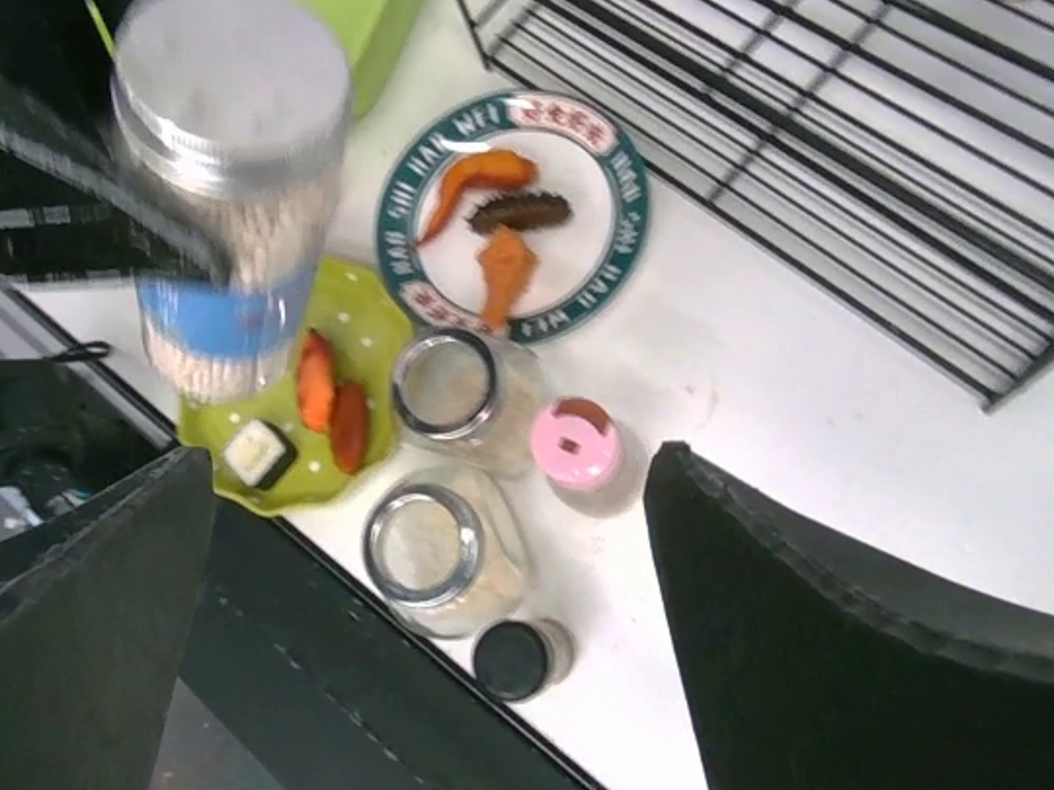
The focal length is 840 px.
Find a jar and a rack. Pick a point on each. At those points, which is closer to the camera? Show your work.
Jar: pixel (231, 65), depth ≈ 20.4 cm
Rack: pixel (887, 114), depth ≈ 55.5 cm
Depths: 20.4 < 55.5
Closer: jar
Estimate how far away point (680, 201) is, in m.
0.585
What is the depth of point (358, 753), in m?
0.553
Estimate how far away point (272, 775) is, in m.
0.566
